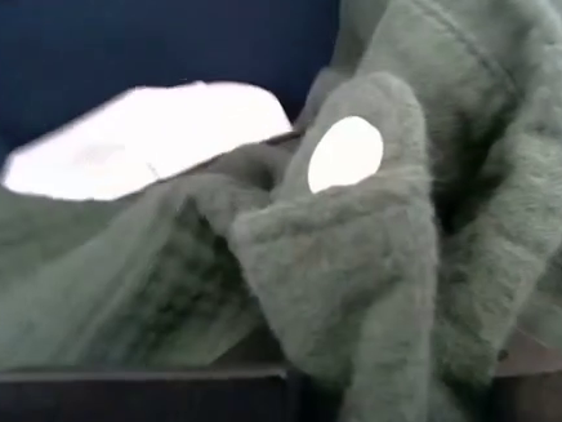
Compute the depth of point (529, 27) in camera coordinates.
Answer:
I'd estimate 7.2 centimeters.
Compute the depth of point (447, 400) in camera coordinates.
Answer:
I'd estimate 6.3 centimeters.
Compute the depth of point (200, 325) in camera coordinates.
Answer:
I'd estimate 9.0 centimeters.
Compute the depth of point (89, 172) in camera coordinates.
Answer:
I'd estimate 18.5 centimeters.
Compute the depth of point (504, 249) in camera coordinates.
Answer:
I'd estimate 6.4 centimeters.
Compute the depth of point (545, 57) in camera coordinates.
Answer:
I'd estimate 7.0 centimeters.
